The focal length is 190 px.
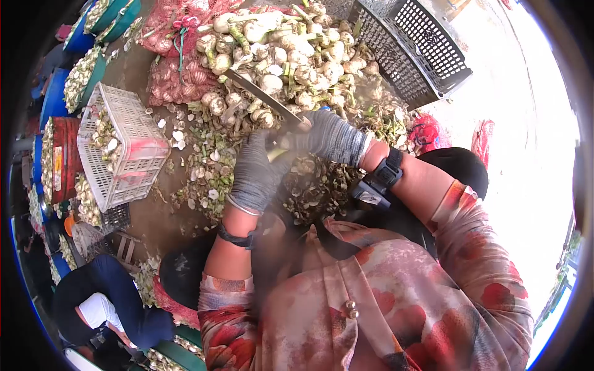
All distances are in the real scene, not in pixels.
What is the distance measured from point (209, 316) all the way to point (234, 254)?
12.1 centimetres

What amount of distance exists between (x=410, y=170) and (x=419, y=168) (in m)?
0.015

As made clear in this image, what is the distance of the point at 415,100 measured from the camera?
520 millimetres

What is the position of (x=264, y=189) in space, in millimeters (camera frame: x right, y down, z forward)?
(-51, 1, 284)

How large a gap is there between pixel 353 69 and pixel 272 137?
0.419 meters

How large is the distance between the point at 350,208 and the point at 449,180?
0.492m

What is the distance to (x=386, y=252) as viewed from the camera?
0.710 feet

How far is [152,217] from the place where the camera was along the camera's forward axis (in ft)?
2.452

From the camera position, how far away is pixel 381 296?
0.169m

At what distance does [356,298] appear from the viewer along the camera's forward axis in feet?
0.587

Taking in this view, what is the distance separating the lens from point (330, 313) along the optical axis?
17.3cm

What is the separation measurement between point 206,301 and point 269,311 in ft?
0.385

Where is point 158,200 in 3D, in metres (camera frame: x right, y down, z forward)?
(-0.670, 0.054, 0.731)

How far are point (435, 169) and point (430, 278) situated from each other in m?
0.157

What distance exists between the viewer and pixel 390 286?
0.566 ft

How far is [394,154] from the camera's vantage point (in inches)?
9.61

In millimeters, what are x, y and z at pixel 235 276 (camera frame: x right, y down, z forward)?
(-101, 141, 271)

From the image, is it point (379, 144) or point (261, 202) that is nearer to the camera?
point (379, 144)

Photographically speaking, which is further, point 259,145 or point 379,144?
point 259,145

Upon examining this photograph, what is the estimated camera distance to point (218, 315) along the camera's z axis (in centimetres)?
23.3
